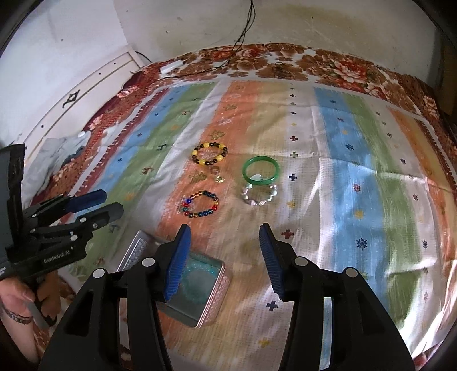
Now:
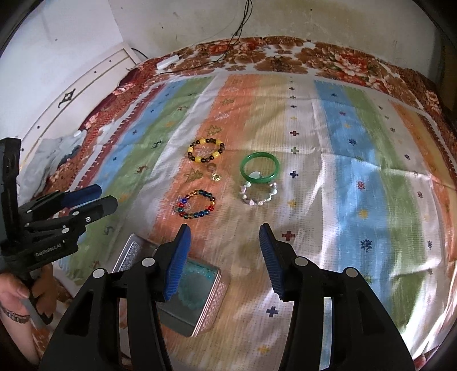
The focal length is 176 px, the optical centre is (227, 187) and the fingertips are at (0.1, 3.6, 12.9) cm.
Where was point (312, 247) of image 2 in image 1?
[310, 245]
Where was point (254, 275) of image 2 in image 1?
[255, 271]
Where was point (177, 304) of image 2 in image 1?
[180, 299]
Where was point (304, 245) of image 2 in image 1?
[303, 243]
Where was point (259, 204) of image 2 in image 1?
[260, 204]
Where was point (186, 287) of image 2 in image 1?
[190, 282]
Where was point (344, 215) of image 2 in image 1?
[341, 215]
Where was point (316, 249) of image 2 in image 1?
[313, 247]
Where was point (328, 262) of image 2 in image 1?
[326, 259]
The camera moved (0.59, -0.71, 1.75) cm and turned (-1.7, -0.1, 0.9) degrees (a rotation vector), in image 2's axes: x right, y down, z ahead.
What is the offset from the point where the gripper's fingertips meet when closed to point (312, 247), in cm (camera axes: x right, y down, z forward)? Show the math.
In image 1: (310, 245)
Lens distortion: too large to triangulate
Depth by eye: about 22.2 cm
Right of the camera: about 12.2 cm
Down from the camera: about 8.7 cm
From the fingertips = (right, down, depth) - fingertips = (12.2, 8.7, 22.2) - (0.1, 3.6, 12.9) = (12.1, 5.1, 9.3) cm
If I closed now, would that point be between the fingertips? no
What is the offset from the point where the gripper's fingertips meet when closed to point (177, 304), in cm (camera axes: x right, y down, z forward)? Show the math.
In image 1: (180, 299)
Lens distortion: too large to triangulate
Depth by eye: about 20.7 cm
Right of the camera: about -7.4 cm
Down from the camera: about 17.2 cm
From the fingertips = (right, down, depth) - fingertips = (-7.4, 17.2, 20.7) - (0.1, 3.6, 12.9) = (-7.5, 13.6, 7.8) cm
If I closed now, would that point be between the fingertips? no
